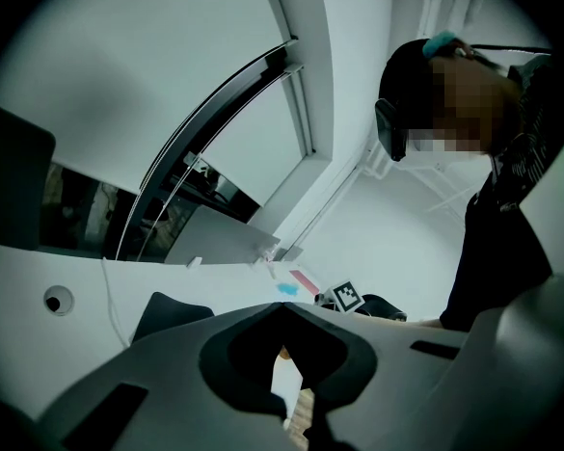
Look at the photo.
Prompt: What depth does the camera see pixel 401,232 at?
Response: Approx. 1.44 m.

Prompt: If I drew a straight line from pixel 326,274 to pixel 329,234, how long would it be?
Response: Approx. 0.44 m.

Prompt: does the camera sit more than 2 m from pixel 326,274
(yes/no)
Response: No.

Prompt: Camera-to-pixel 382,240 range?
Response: Approx. 1.47 m.

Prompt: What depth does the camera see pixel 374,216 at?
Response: Approx. 1.53 m.

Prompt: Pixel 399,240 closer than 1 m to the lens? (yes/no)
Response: No.

